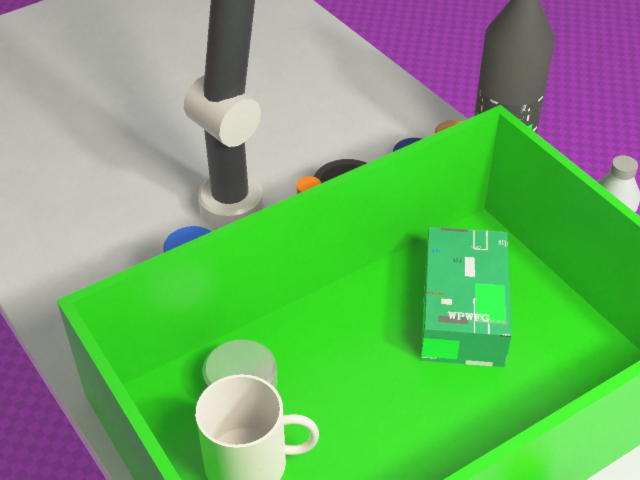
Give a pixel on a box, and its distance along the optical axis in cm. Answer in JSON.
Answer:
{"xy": [466, 297], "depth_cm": 117.1}

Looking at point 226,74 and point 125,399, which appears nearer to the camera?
point 125,399

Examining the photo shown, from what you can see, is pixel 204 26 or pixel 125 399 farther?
pixel 204 26

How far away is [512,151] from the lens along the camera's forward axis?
4.112 feet

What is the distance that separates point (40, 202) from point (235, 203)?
28.3cm

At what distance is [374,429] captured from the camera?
111.5 centimetres

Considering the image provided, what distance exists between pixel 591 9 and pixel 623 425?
2083mm

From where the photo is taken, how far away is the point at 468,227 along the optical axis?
1339 millimetres

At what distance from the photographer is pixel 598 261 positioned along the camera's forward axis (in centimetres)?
119.2

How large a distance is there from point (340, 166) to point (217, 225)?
18.8 centimetres

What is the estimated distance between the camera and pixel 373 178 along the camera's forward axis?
1.184 metres

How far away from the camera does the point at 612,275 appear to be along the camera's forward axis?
1179mm

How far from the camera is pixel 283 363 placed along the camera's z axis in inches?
46.48

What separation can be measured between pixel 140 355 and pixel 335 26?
76.9cm

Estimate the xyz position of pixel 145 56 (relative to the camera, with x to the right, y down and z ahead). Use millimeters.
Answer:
(-287, -302, 1625)

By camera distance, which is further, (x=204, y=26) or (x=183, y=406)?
(x=204, y=26)

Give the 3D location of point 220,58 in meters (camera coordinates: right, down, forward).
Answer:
(-0.118, -0.216, 1.175)

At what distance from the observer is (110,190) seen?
4.591 feet
